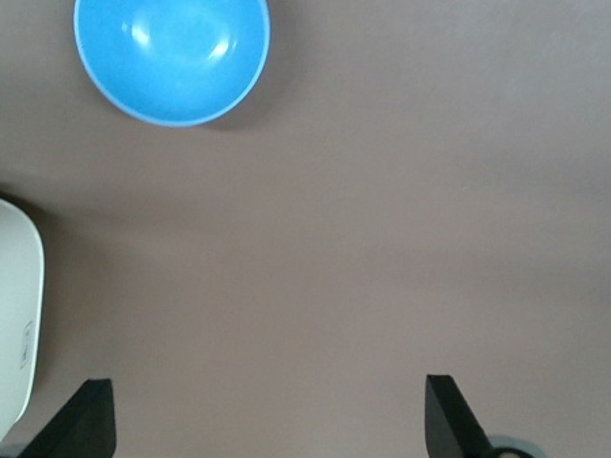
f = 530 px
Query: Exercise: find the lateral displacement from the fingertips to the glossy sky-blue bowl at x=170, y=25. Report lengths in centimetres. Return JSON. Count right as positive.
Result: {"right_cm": -9.5}
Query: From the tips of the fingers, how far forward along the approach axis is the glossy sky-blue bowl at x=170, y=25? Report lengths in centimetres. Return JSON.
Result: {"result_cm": 25.8}
